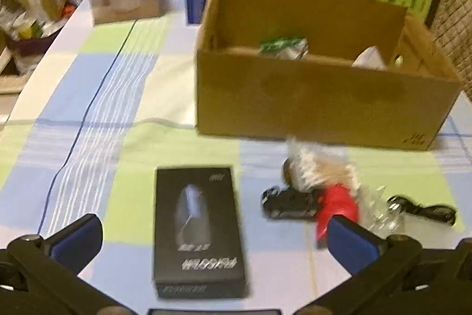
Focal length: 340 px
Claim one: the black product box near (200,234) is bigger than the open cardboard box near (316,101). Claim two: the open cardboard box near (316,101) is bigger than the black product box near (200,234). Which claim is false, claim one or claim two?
Claim one
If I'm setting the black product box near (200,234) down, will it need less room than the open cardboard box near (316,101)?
Yes
